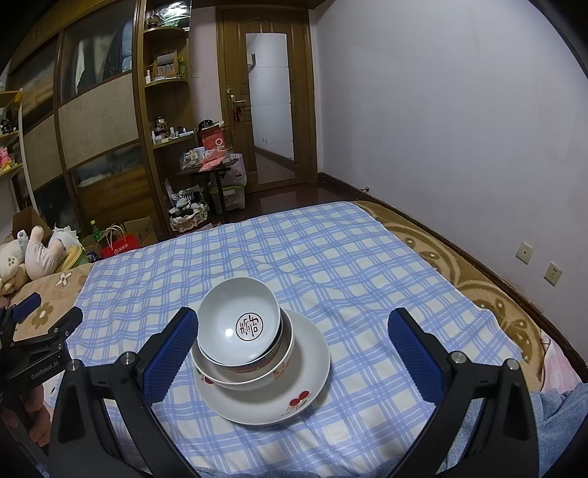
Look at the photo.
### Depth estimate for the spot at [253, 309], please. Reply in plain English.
The spot at [253, 309] appears at a camera distance of 29.8 cm.

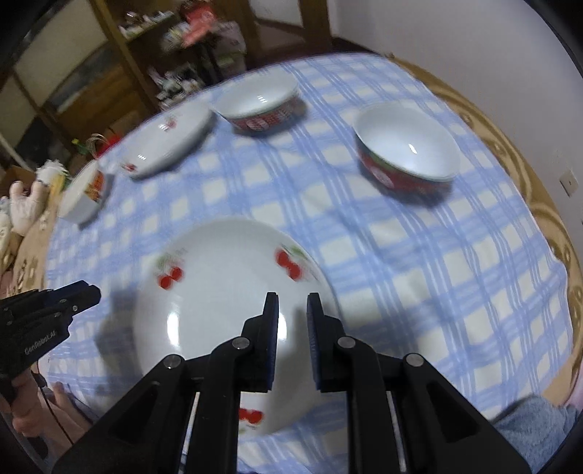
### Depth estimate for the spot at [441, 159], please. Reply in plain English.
The spot at [441, 159] appears at a camera distance of 18.2 cm.

